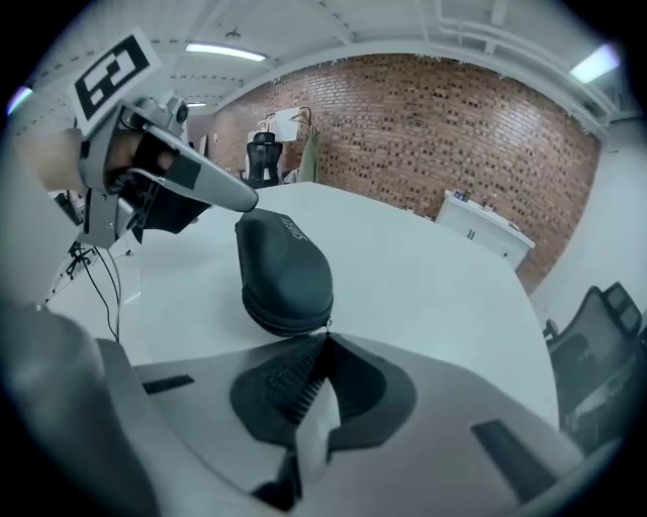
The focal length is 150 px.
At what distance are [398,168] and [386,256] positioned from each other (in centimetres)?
188.9

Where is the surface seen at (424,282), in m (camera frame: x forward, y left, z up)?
(0.193, -0.137, -0.032)

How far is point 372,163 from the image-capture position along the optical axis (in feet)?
5.664

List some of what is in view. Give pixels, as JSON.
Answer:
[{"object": "case", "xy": [283, 268]}]

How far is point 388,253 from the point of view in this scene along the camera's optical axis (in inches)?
9.56

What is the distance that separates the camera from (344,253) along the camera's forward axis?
231mm

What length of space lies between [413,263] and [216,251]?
1.016 feet

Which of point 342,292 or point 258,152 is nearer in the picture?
point 342,292

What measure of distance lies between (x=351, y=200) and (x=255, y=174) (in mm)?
1946

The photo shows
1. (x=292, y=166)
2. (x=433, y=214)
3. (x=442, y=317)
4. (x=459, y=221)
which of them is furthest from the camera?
(x=292, y=166)

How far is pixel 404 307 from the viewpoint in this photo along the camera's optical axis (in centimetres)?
15.7

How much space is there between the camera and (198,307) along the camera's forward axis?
0.130 meters

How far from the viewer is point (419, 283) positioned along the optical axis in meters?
0.191

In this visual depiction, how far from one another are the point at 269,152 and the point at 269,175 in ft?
0.977

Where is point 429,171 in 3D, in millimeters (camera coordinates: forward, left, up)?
(1388, -1149, 989)

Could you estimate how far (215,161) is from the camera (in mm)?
4096

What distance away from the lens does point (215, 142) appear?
369.8cm

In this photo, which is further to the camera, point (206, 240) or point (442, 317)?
point (206, 240)
